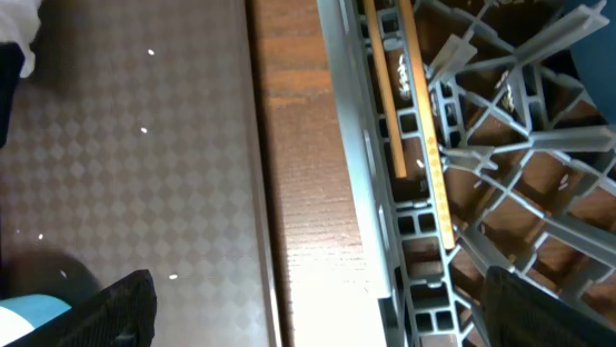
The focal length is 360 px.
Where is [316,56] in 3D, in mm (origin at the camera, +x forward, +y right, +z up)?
(262, 6, 86)

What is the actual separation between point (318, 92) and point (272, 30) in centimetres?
5.8

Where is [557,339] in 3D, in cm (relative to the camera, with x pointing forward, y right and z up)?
(6.0, 4.2, -2.8)

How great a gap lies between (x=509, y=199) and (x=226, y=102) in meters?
0.214

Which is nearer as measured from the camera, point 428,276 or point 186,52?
point 428,276

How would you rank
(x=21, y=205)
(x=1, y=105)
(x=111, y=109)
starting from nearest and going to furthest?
(x=1, y=105), (x=111, y=109), (x=21, y=205)

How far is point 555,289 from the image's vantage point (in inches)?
9.27

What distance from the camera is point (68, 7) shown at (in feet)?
0.981

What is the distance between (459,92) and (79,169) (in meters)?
0.304

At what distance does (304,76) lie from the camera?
0.265 metres

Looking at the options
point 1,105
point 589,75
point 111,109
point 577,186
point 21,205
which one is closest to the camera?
point 589,75

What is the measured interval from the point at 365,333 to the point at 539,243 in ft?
0.447

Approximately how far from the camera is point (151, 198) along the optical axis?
29.5cm

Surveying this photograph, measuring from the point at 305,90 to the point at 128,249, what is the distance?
7.71 inches

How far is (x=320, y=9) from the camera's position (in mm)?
160

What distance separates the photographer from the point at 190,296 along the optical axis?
0.294 m

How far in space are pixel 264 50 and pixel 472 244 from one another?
19.6cm

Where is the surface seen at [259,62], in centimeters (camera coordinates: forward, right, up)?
(27.1, -3.6, 8.3)

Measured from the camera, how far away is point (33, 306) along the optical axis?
0.292 meters

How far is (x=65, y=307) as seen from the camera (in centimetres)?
31.0

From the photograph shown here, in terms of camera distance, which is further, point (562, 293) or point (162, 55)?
point (162, 55)

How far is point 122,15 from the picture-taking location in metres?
0.289

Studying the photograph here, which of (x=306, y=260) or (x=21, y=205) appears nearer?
(x=306, y=260)
